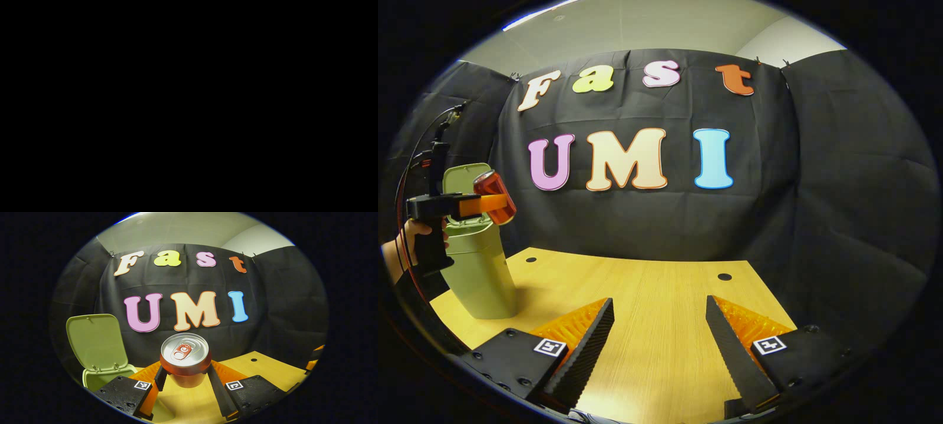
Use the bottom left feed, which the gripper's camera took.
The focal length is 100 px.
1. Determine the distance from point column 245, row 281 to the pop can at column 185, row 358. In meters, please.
0.899 meters
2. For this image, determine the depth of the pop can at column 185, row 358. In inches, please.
3.8 inches
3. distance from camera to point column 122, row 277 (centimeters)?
56.3 centimeters
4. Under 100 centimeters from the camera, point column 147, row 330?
Yes
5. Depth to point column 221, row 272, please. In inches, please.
26.5 inches
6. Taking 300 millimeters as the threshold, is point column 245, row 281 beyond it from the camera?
Yes
